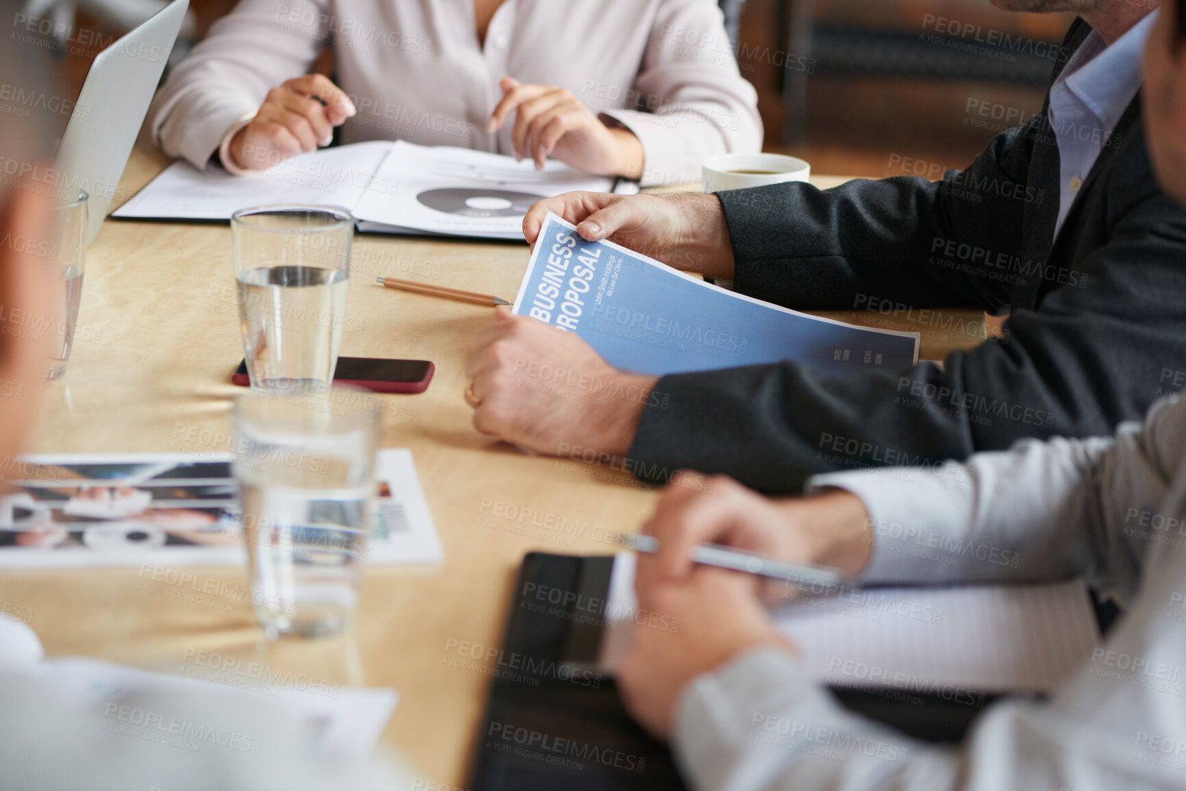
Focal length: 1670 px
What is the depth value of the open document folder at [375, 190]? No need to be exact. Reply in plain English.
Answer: Seen from the camera, the open document folder at [375, 190] lies at a depth of 148 centimetres.
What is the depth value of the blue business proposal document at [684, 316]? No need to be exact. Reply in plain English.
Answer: Seen from the camera, the blue business proposal document at [684, 316] lies at a depth of 116 centimetres.
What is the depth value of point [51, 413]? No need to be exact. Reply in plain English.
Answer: Seen from the camera, point [51, 413] lies at a depth of 104 centimetres.
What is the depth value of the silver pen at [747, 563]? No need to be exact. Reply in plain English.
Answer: Seen from the camera, the silver pen at [747, 563] lies at a depth of 80 centimetres.
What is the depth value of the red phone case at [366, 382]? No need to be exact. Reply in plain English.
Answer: Seen from the camera, the red phone case at [366, 382] lies at a depth of 110 centimetres.
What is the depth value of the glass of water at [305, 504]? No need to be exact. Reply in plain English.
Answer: Seen from the camera, the glass of water at [305, 504] lies at a depth of 81 centimetres.
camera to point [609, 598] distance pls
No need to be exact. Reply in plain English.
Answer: The picture puts point [609, 598] at a depth of 86 centimetres.
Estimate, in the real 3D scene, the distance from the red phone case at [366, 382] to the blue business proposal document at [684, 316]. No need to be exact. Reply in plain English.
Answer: The direct distance between the red phone case at [366, 382] and the blue business proposal document at [684, 316] works out to 23 centimetres.
